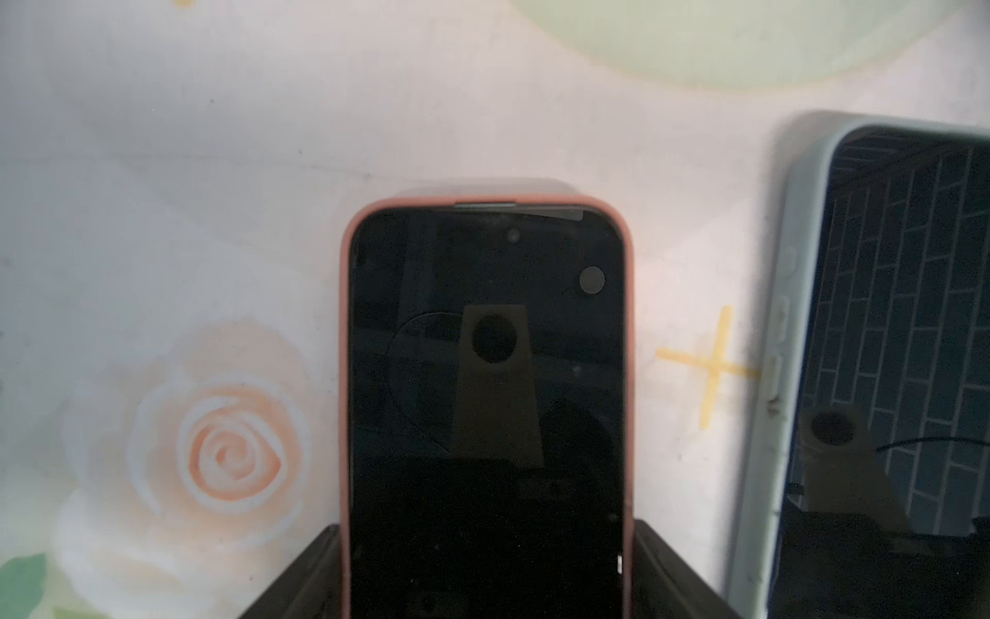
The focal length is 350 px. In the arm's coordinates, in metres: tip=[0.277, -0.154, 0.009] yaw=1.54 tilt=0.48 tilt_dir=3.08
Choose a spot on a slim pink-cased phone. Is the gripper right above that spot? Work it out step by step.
Slim pink-cased phone: at (534, 198)
Going straight down, the gripper lands at: (483, 528)
Error right in the image: about 0.013 m
Error up in the image: about 0.082 m
Image right, in the arm's axes = (cos(yaw), sin(yaw)) = (cos(1.54), sin(1.54)) = (0.031, 1.000)
Image up, in the arm's axes = (-sin(yaw), cos(yaw)) = (-1.000, 0.031)
Move = error right * image right + error up * image up = 0.013 * (0.031, 1.000) + 0.082 * (-1.000, 0.031) = (-0.082, 0.016) m
Goal = tip + move = (0.277, -0.154) + (-0.082, 0.016) = (0.195, -0.138) m
Length of the move = sqrt((-0.082)^2 + 0.016^2) = 0.084 m
Lined up (within 0.02 m)? 0.084 >= 0.02, so no
